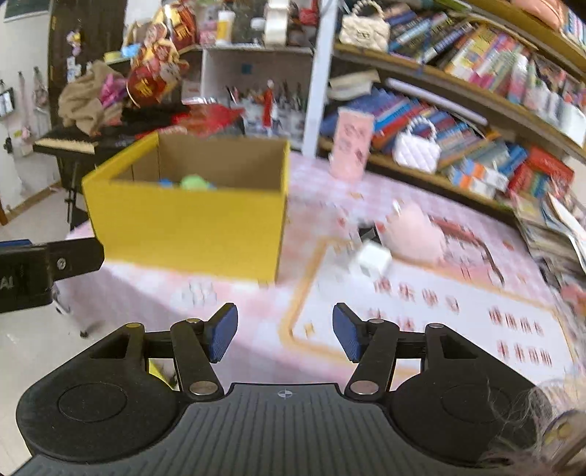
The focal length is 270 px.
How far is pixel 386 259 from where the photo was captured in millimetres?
350

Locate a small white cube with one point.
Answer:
[373,260]

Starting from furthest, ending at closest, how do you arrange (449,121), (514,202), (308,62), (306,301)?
1. (308,62)
2. (449,121)
3. (514,202)
4. (306,301)

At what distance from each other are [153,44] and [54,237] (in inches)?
58.55

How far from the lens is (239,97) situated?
89.8cm

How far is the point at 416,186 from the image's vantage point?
2.315 feet

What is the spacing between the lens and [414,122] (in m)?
0.633

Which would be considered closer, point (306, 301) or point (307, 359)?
point (307, 359)

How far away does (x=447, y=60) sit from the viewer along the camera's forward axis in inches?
20.52

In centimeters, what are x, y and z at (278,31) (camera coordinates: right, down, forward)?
(-1.3, -53.0, 53.3)

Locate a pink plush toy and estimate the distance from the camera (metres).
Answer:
(417, 234), 0.360 metres

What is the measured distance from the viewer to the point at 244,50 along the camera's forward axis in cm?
79.9

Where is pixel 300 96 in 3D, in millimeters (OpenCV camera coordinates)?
(56, -515, 857)

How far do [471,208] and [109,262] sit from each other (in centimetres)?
88.0

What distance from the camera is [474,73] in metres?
0.502

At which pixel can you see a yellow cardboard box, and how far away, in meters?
(183, 230), 0.280 meters

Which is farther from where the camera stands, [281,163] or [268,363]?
[281,163]

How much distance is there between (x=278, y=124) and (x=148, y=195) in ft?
2.183

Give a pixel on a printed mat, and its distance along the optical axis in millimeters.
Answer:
(455, 320), 303 millimeters

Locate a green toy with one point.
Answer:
(194, 182)

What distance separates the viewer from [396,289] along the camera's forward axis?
0.342 meters

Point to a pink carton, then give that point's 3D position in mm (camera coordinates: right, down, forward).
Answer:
[351, 142], at (153, -227, 576)

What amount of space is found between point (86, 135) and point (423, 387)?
3.605 feet
